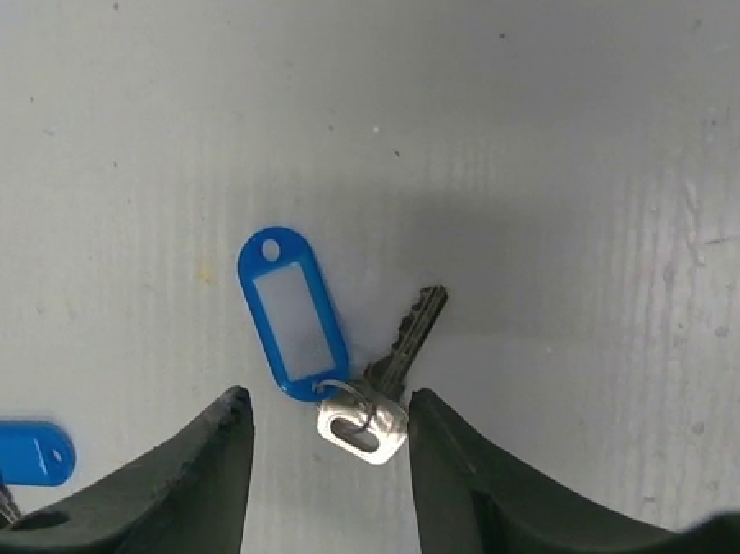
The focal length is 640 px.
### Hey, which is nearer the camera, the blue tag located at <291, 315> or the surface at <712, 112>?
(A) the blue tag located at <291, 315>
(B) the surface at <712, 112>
(B)

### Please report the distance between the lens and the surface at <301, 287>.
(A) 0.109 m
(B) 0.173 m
(B)

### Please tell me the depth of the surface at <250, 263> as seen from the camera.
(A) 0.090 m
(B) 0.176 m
(B)

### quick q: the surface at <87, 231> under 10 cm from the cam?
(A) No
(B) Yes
(A)

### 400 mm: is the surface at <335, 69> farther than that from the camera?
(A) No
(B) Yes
(A)

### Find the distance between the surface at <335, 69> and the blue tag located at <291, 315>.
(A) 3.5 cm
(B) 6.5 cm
(B)

